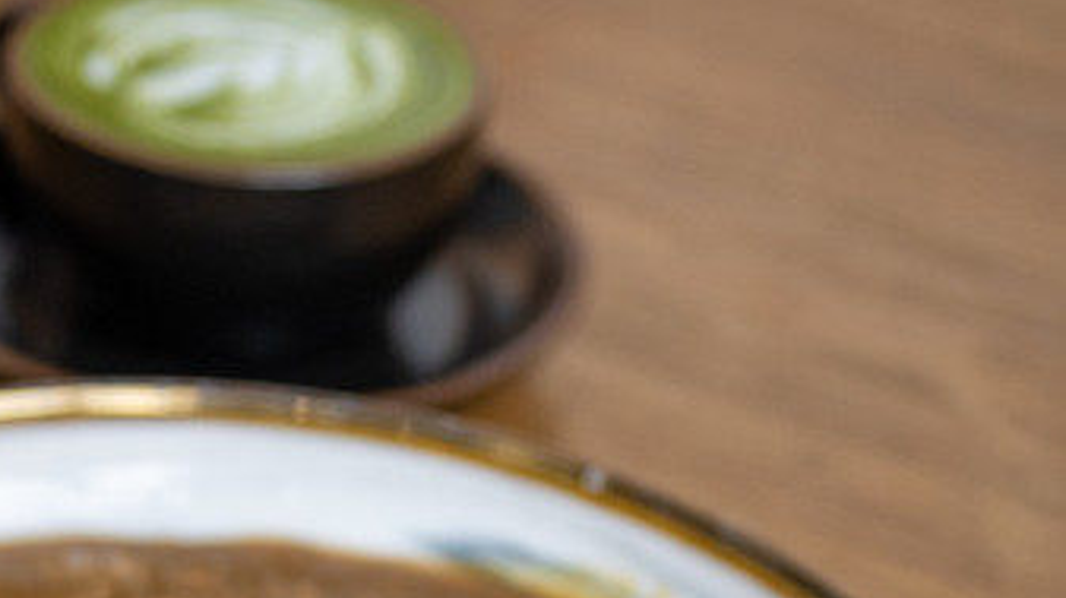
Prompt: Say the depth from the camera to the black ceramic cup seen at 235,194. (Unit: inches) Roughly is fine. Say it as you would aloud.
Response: Twenty-seven inches.

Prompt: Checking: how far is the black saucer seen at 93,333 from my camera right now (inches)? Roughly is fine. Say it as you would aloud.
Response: Twenty-nine inches.

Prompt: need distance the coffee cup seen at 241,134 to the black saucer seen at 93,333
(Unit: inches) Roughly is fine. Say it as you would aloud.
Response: Two inches.

